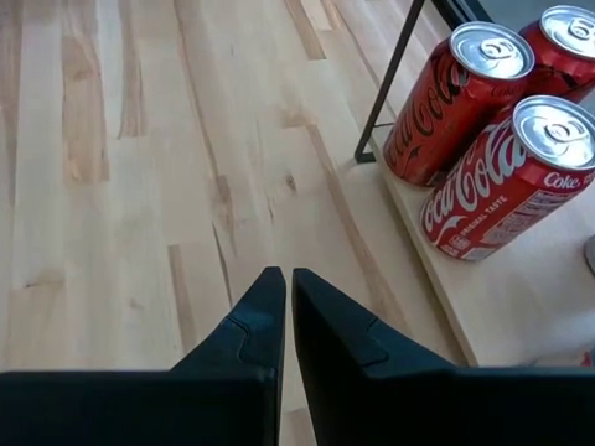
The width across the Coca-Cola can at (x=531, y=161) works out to 6.0 cm.
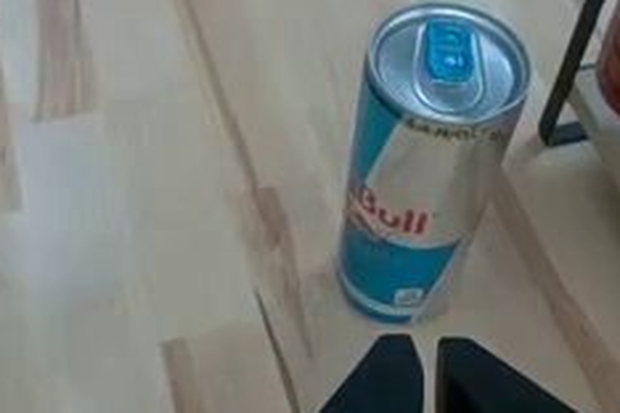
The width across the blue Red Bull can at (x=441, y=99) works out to 4.7 cm.
